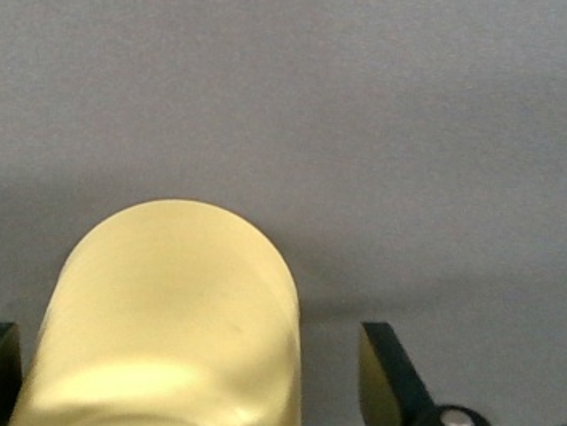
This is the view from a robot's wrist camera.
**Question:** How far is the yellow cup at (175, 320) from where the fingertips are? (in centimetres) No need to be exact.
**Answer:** 4

